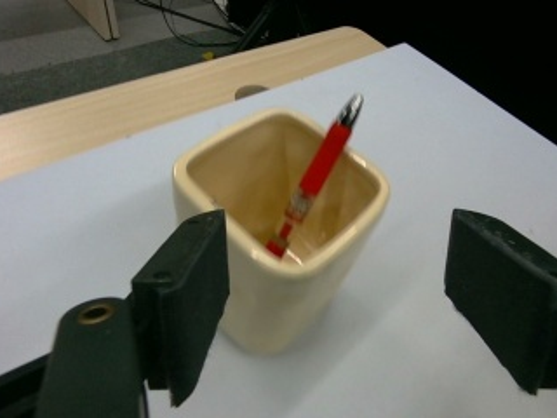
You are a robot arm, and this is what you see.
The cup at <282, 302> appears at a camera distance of 16.2 cm.
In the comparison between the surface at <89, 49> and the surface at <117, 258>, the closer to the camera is the surface at <117, 258>.
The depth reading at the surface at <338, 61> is 50.6 cm.
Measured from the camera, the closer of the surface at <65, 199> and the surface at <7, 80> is the surface at <65, 199>.
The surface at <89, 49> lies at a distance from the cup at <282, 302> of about 174.5 cm.
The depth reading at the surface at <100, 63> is 153.3 cm.
